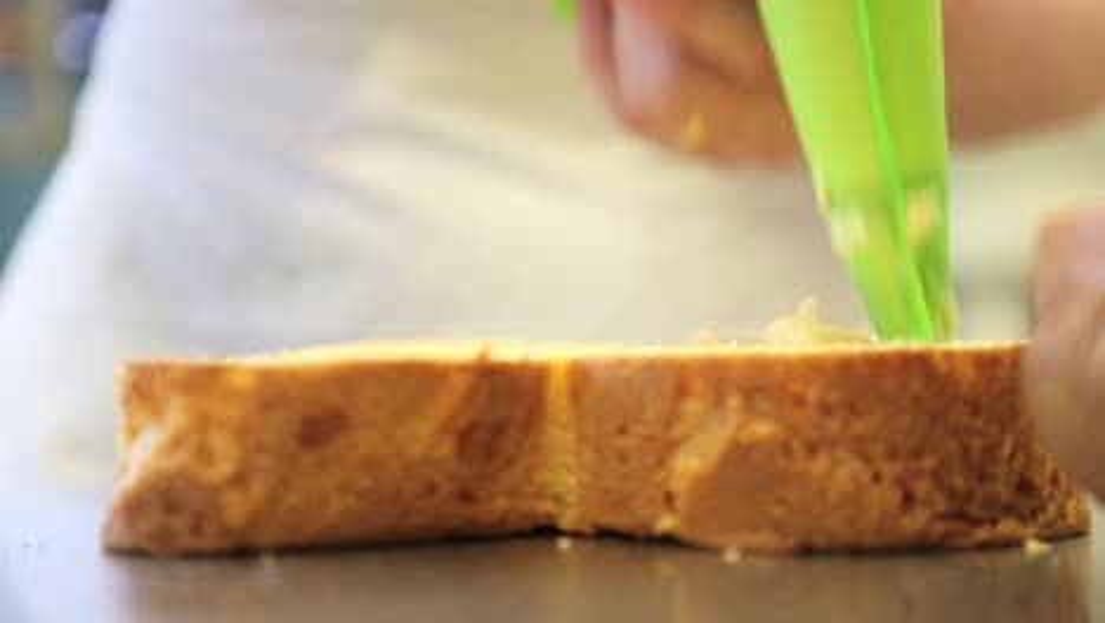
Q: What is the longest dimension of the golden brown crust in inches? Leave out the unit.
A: 4.6
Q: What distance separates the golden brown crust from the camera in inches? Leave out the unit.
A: 15.0
